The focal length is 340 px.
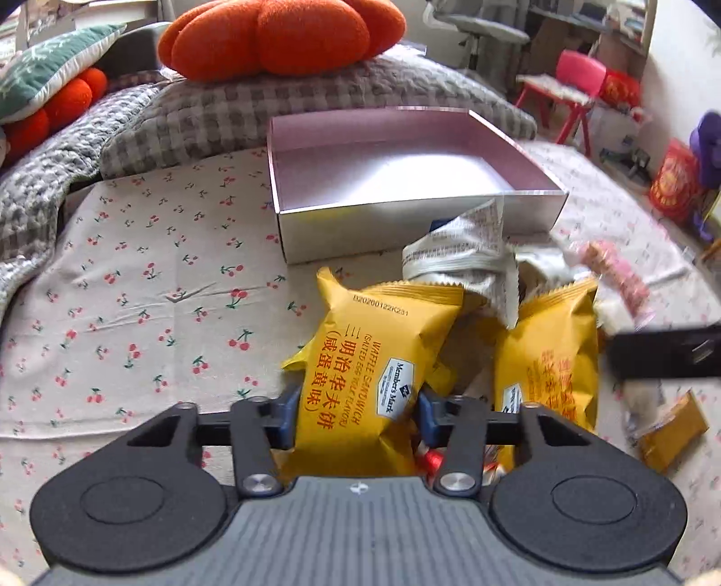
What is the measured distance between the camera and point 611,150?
1170 mm

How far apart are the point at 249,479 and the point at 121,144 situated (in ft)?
1.351

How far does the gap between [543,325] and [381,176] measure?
0.761 ft

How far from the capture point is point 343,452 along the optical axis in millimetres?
109

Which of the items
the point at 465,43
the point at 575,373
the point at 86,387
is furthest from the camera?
the point at 465,43

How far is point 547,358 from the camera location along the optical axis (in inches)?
4.68

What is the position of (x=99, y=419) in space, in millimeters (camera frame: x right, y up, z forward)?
(-161, -71, 154)

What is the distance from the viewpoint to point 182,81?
1.177ft

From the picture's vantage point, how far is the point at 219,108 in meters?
0.314

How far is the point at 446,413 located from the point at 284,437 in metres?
0.051

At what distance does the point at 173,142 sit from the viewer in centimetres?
30.7

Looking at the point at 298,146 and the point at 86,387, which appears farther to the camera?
the point at 298,146

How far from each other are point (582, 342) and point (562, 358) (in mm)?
13

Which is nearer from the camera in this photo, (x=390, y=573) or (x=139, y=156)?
(x=390, y=573)

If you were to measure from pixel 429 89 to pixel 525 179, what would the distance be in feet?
0.641

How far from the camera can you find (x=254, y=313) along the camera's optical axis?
209 mm

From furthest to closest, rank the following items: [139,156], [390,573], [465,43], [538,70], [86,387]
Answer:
[538,70] → [465,43] → [139,156] → [86,387] → [390,573]

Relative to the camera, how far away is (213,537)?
0.045 meters

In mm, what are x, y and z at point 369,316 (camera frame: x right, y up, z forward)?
(4, -4, 131)

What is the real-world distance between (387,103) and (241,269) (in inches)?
11.33

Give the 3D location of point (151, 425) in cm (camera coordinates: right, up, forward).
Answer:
(-5.8, -3.4, 7.7)

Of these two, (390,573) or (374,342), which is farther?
(374,342)

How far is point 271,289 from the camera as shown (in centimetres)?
22.1
